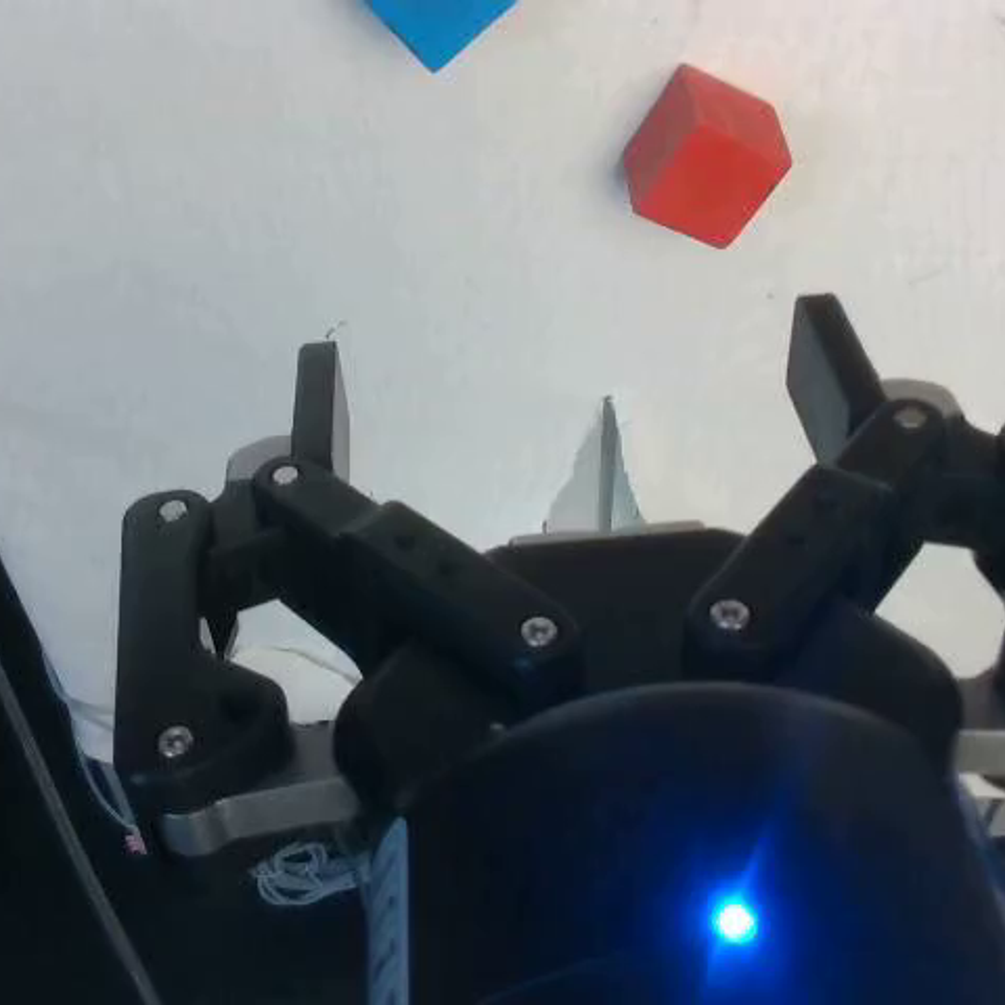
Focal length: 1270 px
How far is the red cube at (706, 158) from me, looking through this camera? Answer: about 536 mm
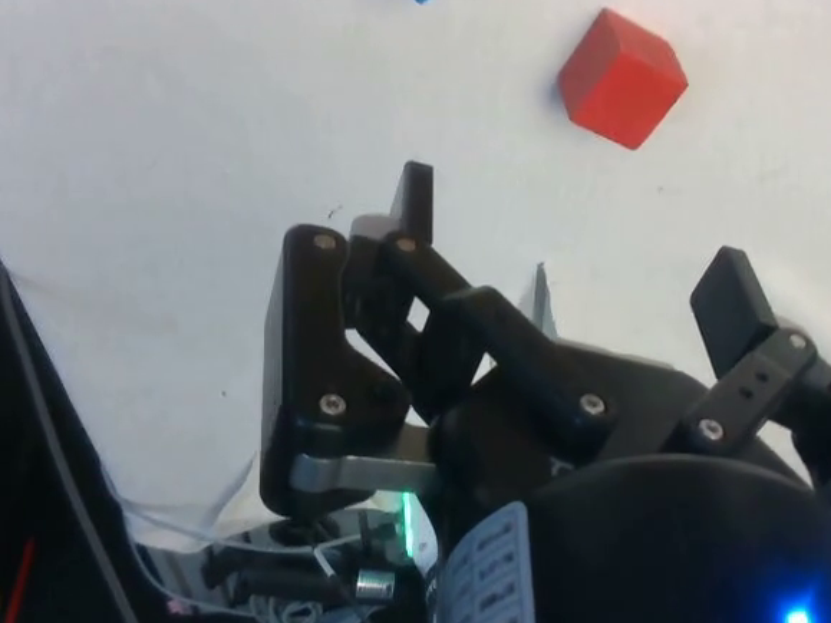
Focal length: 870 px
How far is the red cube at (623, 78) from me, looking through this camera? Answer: about 484 mm
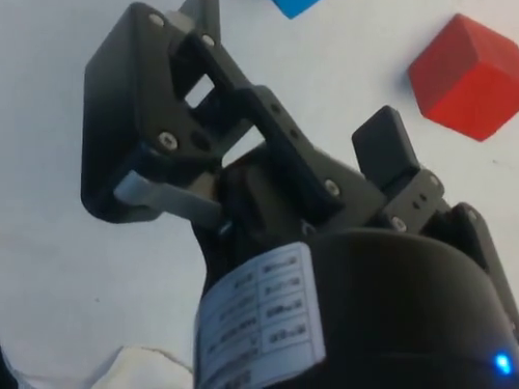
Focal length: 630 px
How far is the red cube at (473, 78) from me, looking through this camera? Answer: about 366 mm
